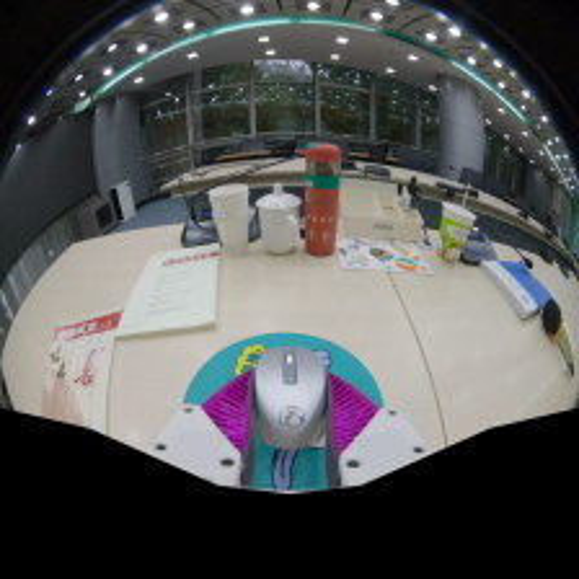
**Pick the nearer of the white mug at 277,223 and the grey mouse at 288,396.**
The grey mouse is in front.

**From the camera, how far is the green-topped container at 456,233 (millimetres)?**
Maybe 379 millimetres.

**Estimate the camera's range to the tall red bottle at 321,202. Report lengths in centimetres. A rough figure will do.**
Close to 39 centimetres.

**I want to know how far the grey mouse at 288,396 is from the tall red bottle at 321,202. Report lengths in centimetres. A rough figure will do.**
roughly 35 centimetres

